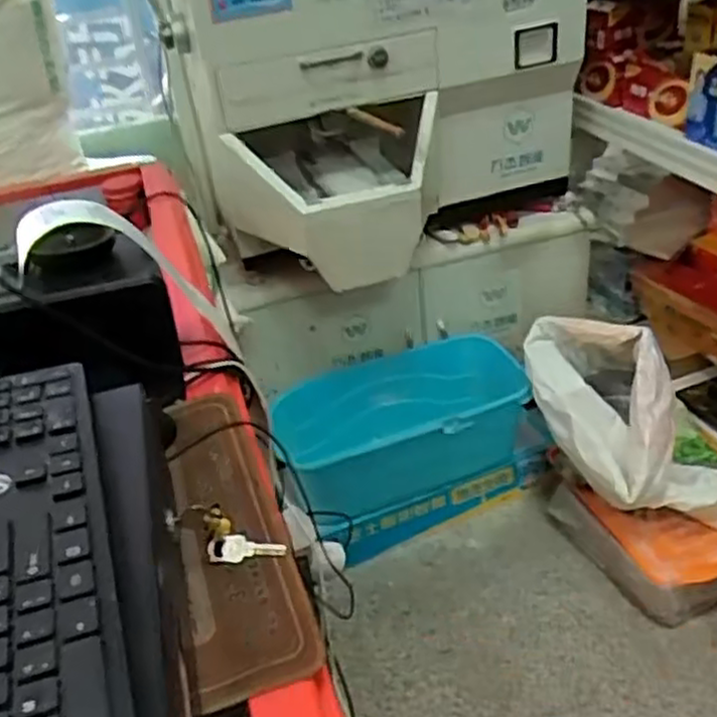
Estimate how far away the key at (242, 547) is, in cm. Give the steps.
Edge pixels: (208, 559), (285, 545)
Actual size ≈ 5.4 cm
Size in the image = √((285 − 208)² + (559 − 545)²) = 78 px
Focal length ≈ 760 px
Depth = focal length × actual size ÷ size in the image = 760 × 5.4 ÷ 78 = 52.6 cm
